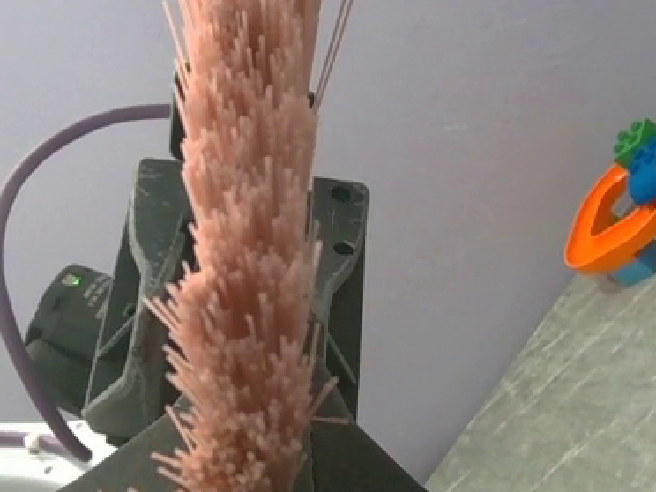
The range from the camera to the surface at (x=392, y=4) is 73.7 cm.
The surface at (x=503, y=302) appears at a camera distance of 77.1 cm.
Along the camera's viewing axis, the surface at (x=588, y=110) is 75.9 cm out.
